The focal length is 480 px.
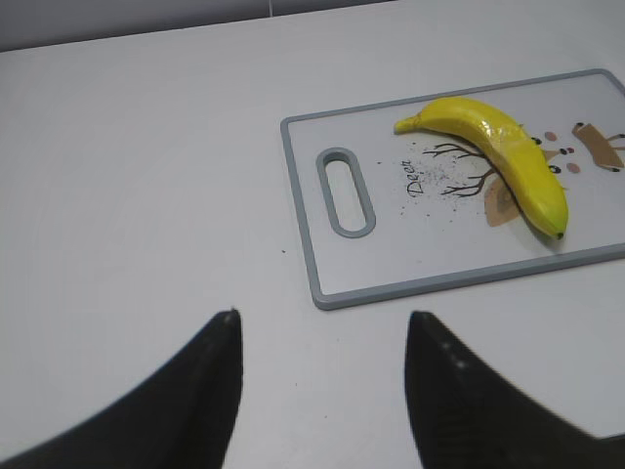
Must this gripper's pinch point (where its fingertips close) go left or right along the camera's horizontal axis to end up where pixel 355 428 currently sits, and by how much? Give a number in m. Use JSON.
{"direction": "right", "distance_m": 0.025}

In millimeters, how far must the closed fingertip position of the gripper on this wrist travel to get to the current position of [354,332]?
249

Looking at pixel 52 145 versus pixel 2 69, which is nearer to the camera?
pixel 52 145

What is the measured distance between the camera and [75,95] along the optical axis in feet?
1.829

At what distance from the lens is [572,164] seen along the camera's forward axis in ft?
1.472

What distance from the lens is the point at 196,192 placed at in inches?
17.93

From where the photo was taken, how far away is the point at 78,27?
2.091 ft

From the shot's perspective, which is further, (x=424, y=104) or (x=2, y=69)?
(x=2, y=69)

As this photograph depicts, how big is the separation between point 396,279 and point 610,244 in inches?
7.04

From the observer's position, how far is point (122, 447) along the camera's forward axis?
0.065 m

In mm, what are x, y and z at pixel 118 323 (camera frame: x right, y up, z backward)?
(-154, -81, -376)

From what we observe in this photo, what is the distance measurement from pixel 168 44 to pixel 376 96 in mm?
281

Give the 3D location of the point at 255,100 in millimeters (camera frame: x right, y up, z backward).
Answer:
(-68, 134, -536)

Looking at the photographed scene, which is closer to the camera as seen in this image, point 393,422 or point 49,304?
point 393,422

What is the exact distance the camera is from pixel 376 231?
41.3 cm

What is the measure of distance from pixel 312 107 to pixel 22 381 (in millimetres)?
362

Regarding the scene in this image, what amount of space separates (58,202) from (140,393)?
434mm

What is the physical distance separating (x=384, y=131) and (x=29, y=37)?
493 mm

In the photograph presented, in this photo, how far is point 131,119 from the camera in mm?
525

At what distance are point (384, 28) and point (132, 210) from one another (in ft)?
1.260

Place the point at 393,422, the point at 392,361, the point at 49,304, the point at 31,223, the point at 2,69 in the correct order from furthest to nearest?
1. the point at 2,69
2. the point at 31,223
3. the point at 49,304
4. the point at 392,361
5. the point at 393,422

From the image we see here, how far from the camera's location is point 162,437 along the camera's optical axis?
6.8cm

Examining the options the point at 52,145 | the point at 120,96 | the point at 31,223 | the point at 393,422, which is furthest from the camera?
the point at 120,96

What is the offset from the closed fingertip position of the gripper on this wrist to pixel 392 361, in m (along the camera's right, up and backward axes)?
(0.053, -0.069, -0.228)

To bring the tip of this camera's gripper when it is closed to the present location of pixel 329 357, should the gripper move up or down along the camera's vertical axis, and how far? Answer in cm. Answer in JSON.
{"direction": "down", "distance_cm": 6.8}

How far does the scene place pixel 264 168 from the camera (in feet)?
1.545

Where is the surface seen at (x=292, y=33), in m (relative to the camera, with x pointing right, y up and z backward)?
(-0.030, 0.238, -0.615)
